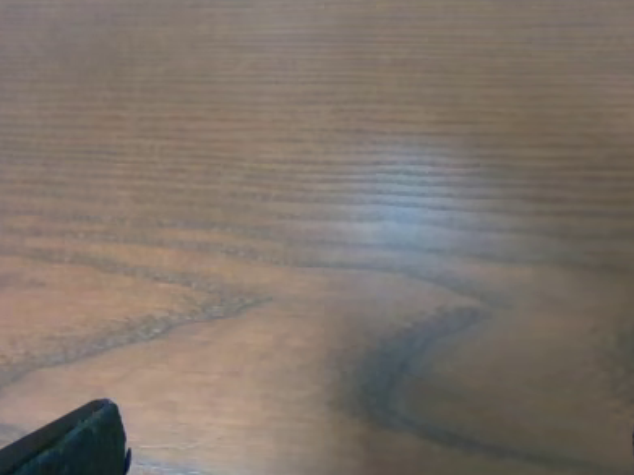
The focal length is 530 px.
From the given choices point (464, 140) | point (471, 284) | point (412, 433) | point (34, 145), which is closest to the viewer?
point (412, 433)

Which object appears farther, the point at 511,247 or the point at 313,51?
the point at 313,51

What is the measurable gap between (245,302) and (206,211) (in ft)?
0.143

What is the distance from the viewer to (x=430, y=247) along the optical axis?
0.196m

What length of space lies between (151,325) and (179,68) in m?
0.125

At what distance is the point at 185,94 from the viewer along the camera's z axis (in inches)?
9.70

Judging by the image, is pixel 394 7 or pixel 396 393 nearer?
pixel 396 393

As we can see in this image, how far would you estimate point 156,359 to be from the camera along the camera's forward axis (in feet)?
0.627

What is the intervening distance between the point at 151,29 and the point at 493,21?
166 mm

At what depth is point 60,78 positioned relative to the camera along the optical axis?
261mm

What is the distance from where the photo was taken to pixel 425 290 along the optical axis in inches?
7.40

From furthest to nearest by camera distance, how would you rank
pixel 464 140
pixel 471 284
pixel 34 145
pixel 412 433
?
pixel 34 145 > pixel 464 140 > pixel 471 284 > pixel 412 433

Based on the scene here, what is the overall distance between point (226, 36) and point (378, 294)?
152 millimetres

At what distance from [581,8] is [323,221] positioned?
0.538 feet

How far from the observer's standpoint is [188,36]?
263 millimetres

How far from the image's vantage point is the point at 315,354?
184 mm

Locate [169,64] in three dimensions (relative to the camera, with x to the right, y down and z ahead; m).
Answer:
(-0.068, -0.081, 0.256)

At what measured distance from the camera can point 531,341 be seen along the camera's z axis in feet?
0.572

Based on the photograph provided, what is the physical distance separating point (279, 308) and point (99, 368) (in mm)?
66

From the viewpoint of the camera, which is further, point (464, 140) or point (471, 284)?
point (464, 140)

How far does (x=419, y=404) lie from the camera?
0.560ft

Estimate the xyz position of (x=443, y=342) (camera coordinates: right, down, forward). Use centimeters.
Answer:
(4.4, 3.7, 17.9)

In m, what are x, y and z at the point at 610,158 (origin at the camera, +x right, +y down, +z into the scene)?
(0.119, -0.032, 0.202)
